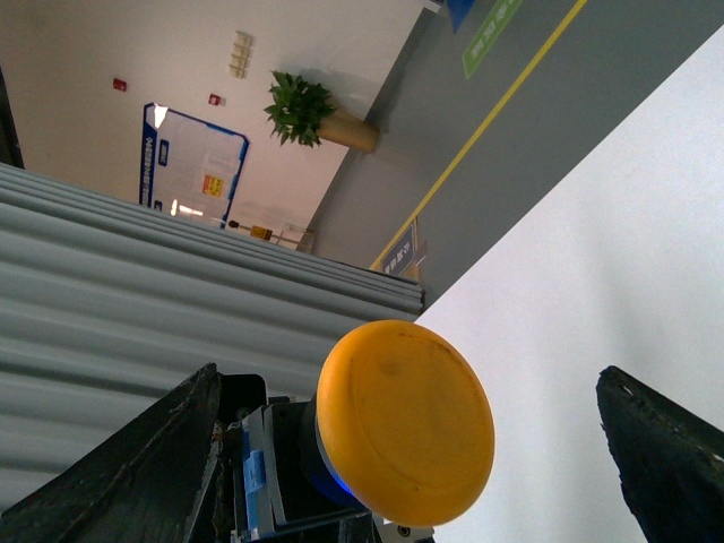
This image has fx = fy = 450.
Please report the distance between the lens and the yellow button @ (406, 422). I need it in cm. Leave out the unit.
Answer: 8
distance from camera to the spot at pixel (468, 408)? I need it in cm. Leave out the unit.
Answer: 8
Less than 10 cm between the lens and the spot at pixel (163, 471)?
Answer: yes
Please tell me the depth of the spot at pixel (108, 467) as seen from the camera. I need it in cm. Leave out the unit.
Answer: 7
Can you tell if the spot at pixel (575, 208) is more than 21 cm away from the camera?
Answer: yes
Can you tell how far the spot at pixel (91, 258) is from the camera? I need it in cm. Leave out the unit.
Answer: 172
